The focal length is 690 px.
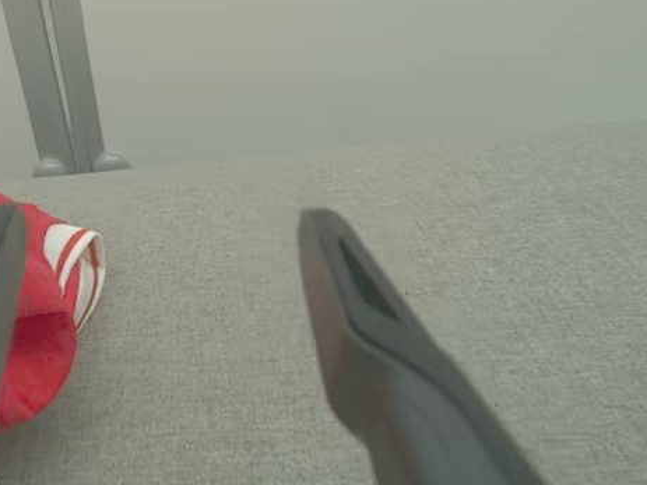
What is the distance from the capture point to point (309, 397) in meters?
0.26

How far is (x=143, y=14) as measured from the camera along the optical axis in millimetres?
635

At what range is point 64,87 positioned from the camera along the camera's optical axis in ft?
2.17

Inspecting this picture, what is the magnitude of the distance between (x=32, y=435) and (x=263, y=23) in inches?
20.17

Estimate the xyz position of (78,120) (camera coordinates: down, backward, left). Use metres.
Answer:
(-0.125, -0.683, 0.250)

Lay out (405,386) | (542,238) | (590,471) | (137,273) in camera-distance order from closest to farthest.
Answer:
(405,386), (590,471), (137,273), (542,238)

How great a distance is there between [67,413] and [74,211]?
15.5 centimetres

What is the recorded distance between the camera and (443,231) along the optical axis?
35.8cm

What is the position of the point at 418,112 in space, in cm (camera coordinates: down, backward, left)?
(-13.3, -74.5, -9.4)

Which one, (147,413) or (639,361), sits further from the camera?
(639,361)

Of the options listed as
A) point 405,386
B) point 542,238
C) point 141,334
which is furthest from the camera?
point 542,238

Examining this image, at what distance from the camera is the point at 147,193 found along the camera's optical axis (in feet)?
1.28

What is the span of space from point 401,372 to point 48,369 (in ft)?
0.53

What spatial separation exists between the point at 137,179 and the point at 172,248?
0.09m

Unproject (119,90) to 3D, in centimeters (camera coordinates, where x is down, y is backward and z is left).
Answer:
(-15.4, -67.4, 20.2)

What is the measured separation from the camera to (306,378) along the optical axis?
0.880 feet

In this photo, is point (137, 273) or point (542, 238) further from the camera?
point (542, 238)

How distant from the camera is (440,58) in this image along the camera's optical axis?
718 millimetres

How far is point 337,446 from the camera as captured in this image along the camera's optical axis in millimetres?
245

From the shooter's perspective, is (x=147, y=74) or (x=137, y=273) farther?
(x=147, y=74)

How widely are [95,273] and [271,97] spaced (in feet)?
1.43

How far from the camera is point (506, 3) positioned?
699 mm

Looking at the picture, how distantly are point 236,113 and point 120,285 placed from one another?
429mm
